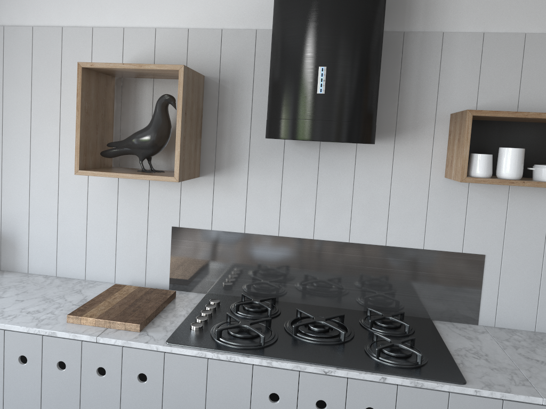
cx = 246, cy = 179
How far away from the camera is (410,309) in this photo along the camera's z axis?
2.00 metres

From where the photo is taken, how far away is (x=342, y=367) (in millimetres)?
1514

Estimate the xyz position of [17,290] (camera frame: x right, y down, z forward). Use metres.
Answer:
(-1.00, 0.49, 2.07)

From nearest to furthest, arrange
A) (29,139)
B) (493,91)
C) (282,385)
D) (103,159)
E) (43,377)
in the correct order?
(282,385), (43,377), (493,91), (103,159), (29,139)

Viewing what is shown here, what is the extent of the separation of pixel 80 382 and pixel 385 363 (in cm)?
106

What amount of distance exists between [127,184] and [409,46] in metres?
1.37

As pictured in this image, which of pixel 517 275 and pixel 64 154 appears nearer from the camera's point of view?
pixel 517 275

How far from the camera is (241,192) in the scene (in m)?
2.10

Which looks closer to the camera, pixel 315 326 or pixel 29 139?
pixel 315 326

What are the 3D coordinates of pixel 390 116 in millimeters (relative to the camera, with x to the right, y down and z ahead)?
(599, -260, 1960)

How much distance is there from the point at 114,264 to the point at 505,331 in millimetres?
1718

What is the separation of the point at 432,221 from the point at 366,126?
0.59 meters

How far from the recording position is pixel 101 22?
2.17m

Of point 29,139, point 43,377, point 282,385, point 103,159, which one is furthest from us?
point 29,139

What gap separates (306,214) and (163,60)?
0.94 meters

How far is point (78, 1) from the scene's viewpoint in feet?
7.16

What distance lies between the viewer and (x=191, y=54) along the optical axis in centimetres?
209

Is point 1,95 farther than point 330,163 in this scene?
Yes

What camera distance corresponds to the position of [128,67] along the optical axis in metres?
1.84

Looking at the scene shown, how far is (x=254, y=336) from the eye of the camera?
167 cm

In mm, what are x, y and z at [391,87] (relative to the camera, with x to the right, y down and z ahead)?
(600, -382, 1950)

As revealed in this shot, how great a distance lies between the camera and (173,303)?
2.02 m

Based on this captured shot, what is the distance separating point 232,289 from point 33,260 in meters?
1.00
